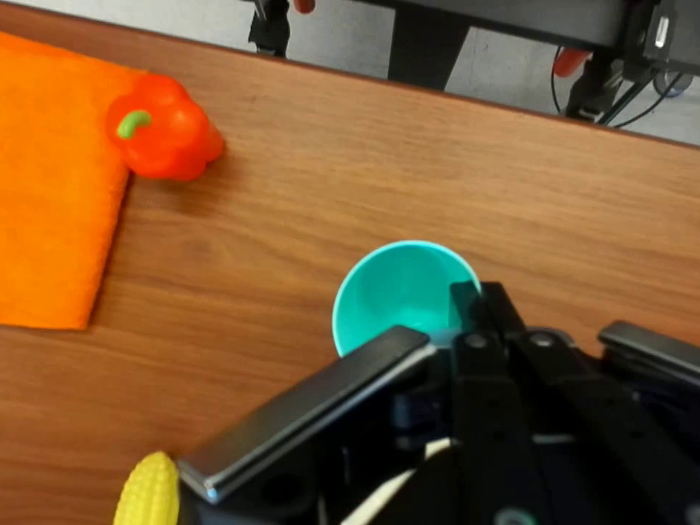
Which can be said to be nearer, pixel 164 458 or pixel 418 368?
pixel 418 368

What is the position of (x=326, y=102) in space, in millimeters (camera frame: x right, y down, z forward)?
(-14, -99, 332)

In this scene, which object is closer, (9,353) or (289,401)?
(289,401)

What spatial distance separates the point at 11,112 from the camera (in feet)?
1.05

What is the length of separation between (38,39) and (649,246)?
15.60 inches

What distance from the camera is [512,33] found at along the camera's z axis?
388 mm

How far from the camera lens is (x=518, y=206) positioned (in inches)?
12.73

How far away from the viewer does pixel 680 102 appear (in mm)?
1105

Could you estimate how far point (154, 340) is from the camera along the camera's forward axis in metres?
0.33

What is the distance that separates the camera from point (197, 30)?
1.14m

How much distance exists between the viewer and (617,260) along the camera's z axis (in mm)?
319

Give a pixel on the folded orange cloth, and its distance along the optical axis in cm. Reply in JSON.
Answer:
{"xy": [17, 181], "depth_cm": 32.1}

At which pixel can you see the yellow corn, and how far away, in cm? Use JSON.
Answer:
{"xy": [149, 488], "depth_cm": 29.6}

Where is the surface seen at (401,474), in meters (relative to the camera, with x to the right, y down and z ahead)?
(0.011, 0.047, 0.118)

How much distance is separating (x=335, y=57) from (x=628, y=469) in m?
1.12

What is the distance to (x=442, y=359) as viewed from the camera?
0.422 ft

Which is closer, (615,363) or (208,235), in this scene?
(615,363)

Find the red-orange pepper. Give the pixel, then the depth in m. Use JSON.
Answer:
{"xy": [165, 135], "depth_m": 0.277}

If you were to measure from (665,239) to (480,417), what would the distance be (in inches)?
11.29

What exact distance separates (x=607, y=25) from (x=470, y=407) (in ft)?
1.23
